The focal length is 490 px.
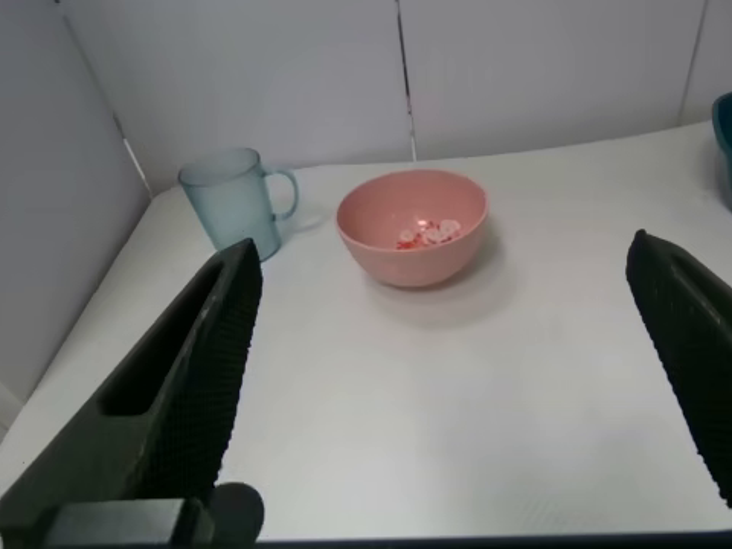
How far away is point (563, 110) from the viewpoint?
2.233 feet

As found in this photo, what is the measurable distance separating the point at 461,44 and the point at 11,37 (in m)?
0.497

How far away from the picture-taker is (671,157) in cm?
60.1

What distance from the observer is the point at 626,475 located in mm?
304

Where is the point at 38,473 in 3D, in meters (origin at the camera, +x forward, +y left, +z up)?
(0.070, 0.044, -0.027)

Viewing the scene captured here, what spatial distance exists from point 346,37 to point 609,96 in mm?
373

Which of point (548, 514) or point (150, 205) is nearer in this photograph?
point (548, 514)

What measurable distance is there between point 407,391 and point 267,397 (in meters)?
0.115

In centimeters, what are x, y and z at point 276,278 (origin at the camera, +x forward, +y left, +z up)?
(53.4, 9.4, -0.4)

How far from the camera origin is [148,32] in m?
0.636

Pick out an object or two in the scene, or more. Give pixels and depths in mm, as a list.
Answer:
- bowl (412, 252): 413 mm

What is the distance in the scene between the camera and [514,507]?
0.303 m

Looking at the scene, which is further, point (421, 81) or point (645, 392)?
point (421, 81)

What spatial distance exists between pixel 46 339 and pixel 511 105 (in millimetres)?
619

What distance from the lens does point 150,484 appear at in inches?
2.78

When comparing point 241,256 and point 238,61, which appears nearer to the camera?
point 241,256

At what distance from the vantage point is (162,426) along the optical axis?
0.075 m

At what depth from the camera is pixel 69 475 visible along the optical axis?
0.069 m
